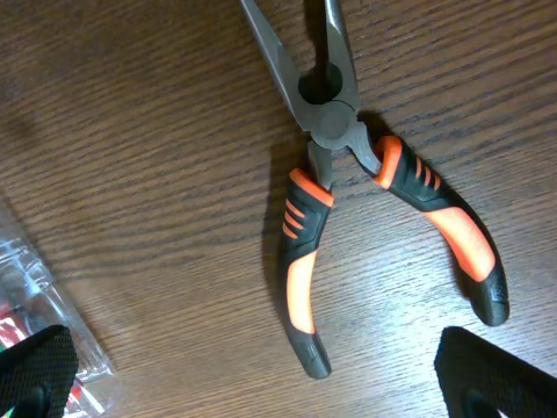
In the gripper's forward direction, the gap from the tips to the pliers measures 5.1 centimetres.
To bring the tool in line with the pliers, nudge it right.
